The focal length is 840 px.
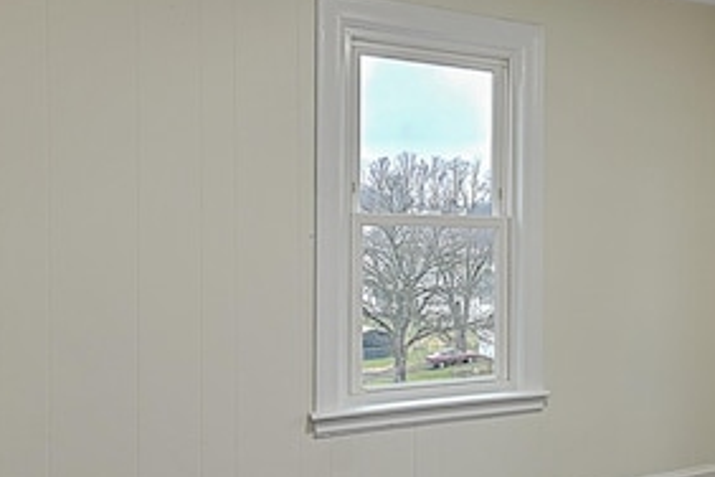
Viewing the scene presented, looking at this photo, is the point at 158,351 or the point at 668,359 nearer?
the point at 158,351

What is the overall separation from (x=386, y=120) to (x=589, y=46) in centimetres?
101

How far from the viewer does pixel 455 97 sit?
11.6 ft

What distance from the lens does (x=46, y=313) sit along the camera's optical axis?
295 cm

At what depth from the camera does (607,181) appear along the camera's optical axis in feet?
12.2

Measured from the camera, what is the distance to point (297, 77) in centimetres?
324

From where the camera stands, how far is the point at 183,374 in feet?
10.1

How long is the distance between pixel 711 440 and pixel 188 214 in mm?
2640

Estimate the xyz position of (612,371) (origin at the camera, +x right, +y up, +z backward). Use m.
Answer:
(1.16, -0.61, -3.71)

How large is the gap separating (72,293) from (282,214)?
28.8 inches

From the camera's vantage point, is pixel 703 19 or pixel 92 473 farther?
pixel 703 19

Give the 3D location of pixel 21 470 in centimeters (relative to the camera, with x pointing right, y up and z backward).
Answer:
(-102, -73, -291)

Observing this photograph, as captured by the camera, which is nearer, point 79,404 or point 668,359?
point 79,404

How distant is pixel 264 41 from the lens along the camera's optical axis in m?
3.20

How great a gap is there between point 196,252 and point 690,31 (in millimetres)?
2491

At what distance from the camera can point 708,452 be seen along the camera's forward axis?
387 centimetres

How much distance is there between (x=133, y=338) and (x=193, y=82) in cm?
90

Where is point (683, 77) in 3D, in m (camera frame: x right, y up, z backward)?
(1.55, 0.78, -3.84)

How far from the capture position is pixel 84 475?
2.97 metres

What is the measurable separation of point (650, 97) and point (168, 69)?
210 cm

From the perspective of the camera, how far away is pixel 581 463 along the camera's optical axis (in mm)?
3644
